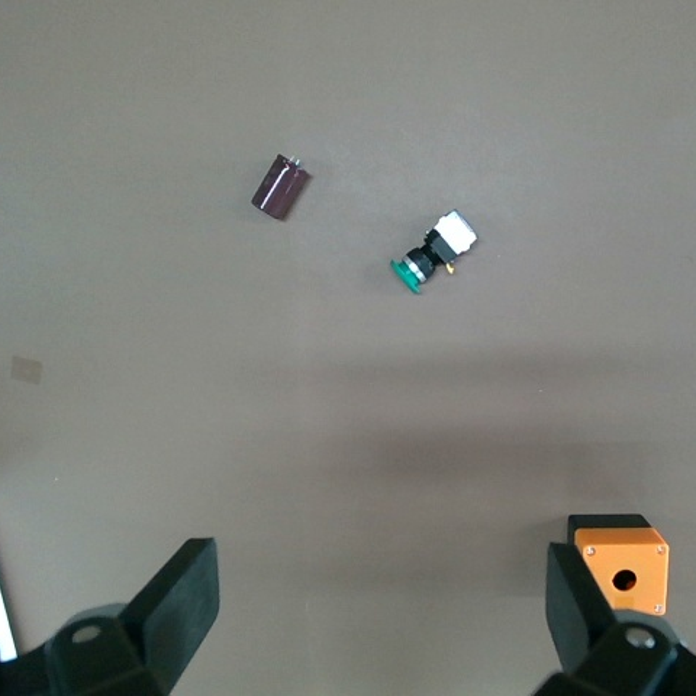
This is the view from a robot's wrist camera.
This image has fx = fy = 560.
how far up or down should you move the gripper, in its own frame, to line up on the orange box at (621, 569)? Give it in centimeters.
17.9cm down

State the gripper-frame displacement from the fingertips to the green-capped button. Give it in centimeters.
2.3cm to the right, 10.8cm up, 35.6cm forward

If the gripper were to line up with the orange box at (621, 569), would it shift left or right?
right

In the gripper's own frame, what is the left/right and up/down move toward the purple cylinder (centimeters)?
11.4cm to the left, 16.5cm up

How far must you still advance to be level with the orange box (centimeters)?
approx. 32.5cm

